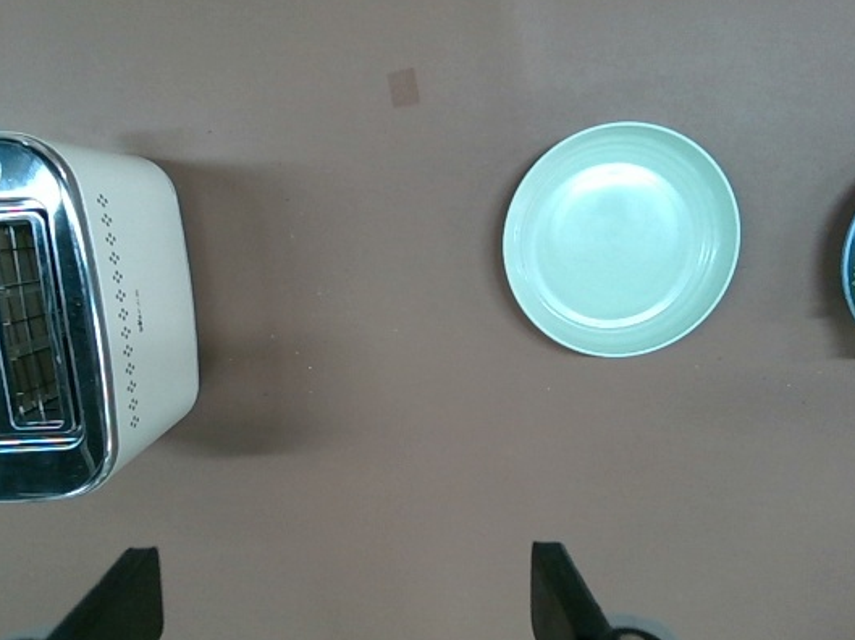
**In this wrist photo, which way must the mint-green plate seen at [623, 222] be shifted sideways to sit at the horizontal centre?**
Left

**To put the mint-green plate seen at [623, 222] where the toaster is, should it go right or left in the photo?**
Left

**Is the measured width of the mint-green plate seen at [623, 222] below 500 millimeters?**
Yes

